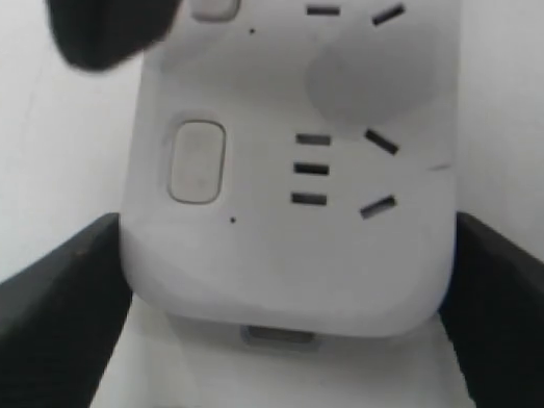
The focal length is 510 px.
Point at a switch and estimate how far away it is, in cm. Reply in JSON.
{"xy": [198, 155], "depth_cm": 10.9}
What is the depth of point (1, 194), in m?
0.14
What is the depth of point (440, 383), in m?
0.12
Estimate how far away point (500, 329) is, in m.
0.09
